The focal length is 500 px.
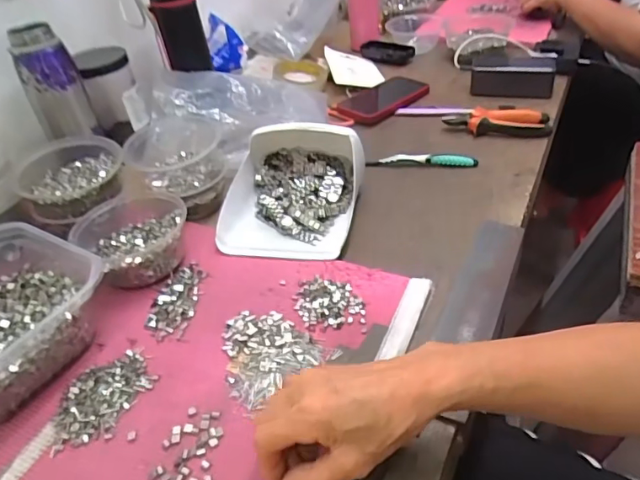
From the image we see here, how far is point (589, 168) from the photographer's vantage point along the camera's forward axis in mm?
1024

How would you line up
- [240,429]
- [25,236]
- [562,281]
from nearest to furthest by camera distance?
1. [240,429]
2. [25,236]
3. [562,281]

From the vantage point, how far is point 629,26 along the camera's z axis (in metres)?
0.954

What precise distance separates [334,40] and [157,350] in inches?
36.90

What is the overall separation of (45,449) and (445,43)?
0.926 meters

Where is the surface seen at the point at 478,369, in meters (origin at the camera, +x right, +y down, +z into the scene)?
(0.105, 0.084, 0.329)

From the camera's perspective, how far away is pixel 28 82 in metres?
0.613

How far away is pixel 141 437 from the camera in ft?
1.346

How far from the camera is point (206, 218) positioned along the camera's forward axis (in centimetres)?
64.0

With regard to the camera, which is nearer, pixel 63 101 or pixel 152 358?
pixel 152 358

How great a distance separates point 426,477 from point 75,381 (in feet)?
0.991

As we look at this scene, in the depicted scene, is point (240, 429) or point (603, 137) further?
point (603, 137)

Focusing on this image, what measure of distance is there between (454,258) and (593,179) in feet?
2.329

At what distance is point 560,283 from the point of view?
0.895 m

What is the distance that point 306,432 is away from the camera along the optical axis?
320mm

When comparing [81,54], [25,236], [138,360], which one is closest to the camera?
[138,360]

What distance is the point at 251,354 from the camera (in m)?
0.454

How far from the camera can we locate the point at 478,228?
21.81 inches

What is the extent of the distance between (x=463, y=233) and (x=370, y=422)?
29.4 centimetres

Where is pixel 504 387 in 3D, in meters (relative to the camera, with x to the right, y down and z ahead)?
(0.121, 0.096, 0.328)

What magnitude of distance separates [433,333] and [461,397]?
131 mm

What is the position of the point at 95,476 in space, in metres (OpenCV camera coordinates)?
(-0.164, 0.173, 0.393)
